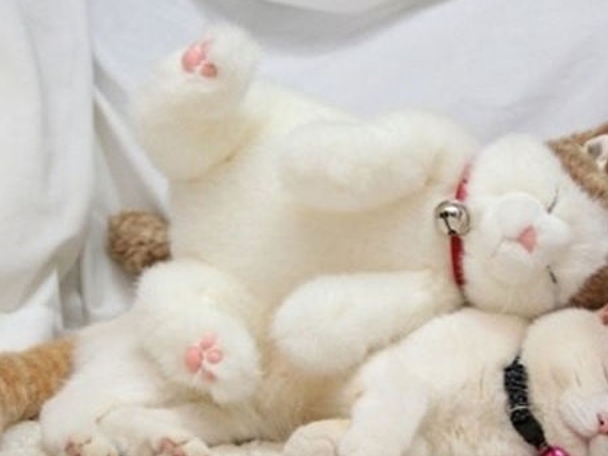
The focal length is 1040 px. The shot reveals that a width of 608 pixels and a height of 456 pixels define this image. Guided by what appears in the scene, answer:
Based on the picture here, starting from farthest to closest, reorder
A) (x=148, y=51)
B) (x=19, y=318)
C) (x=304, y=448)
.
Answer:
(x=148, y=51) → (x=19, y=318) → (x=304, y=448)

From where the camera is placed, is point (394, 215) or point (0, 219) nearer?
point (394, 215)

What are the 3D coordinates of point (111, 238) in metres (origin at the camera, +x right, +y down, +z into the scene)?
(-0.25, 0.01, 1.37)

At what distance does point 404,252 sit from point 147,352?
27 cm

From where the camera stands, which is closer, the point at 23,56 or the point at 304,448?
the point at 304,448

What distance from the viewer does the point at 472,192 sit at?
999 mm

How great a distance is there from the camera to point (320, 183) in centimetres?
96

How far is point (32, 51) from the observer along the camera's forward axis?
136 cm

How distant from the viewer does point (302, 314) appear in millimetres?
968

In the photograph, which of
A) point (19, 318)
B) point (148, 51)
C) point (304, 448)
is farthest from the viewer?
point (148, 51)

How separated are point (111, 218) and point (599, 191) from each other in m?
0.66

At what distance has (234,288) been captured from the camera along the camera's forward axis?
1.04 meters

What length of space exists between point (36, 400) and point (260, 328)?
0.24 meters

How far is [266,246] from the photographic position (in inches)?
40.8

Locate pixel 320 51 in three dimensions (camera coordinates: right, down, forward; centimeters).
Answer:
(2, -26, 152)

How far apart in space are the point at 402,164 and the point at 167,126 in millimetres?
243

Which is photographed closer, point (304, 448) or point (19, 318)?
point (304, 448)

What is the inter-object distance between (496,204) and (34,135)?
617mm

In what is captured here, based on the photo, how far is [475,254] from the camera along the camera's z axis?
99cm

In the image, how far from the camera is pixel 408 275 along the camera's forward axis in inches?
40.2

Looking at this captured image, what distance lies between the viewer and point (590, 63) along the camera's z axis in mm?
1370

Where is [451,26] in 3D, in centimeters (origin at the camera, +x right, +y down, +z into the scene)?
(21, -29, 146)

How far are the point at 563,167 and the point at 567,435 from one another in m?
0.26
